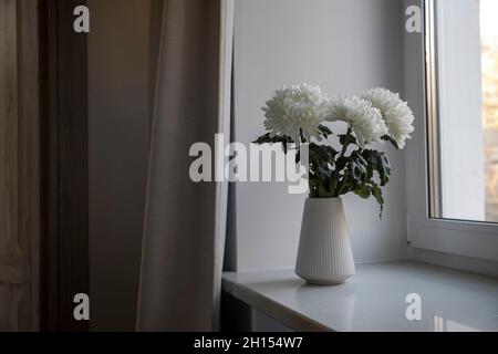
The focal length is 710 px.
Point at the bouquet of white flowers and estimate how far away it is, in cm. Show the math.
Location: (354, 141)
Edge pixels: (265, 113), (402, 148)
Apparent span = sqrt((402 - 265)**2 + (148 - 113)**2) = 141 px
True span ~ 31.3 cm
Depth = focal length * true span / apparent span = 710 * 31.3 / 141 = 157.6 cm
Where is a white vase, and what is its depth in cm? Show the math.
Location: (324, 243)
Edge pixels: (323, 198), (325, 284)
Apparent span = sqrt((325 - 323)**2 + (284 - 198)**2) = 86 px
True span ~ 19.2 cm
Depth = focal length * true span / apparent span = 710 * 19.2 / 86 = 158.5 cm
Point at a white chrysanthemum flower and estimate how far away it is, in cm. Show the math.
Location: (296, 112)
Edge pixels: (265, 122), (328, 101)
Apparent span = sqrt((328 - 265)**2 + (122 - 101)**2) = 66 px
True span ~ 14.3 cm
Depth = focal length * true span / apparent span = 710 * 14.3 / 66 = 153.8 cm
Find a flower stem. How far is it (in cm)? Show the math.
Location: (341, 156)
Edge pixels: (334, 197), (350, 125)
Apparent span = sqrt((350 - 334)**2 + (197 - 125)**2) = 74 px
True span ~ 16.8 cm
Depth = focal length * true span / apparent span = 710 * 16.8 / 74 = 161.2 cm
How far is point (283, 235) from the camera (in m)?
1.807
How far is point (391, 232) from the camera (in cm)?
191.6
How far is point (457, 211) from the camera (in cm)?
178.6
